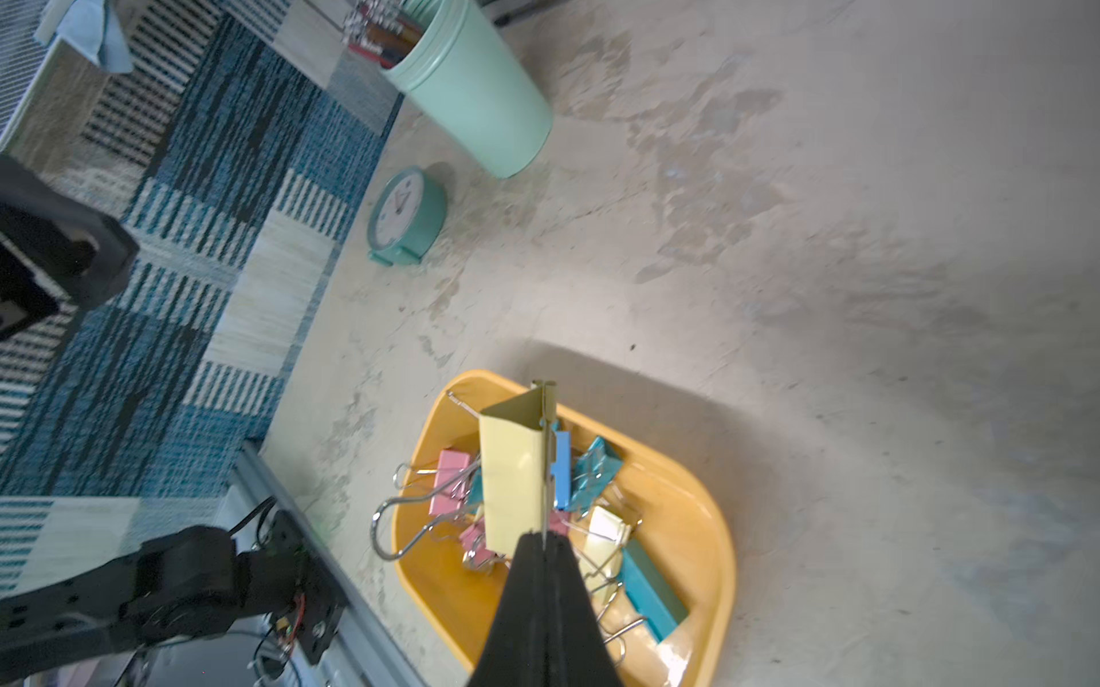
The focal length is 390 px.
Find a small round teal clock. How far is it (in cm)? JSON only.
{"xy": [410, 208], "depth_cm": 50.6}
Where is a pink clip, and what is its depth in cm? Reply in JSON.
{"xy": [444, 504], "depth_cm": 32.5}
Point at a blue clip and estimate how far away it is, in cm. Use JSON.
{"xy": [567, 464], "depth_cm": 28.5}
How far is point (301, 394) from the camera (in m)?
0.617
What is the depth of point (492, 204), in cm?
46.9
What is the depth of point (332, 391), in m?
0.563
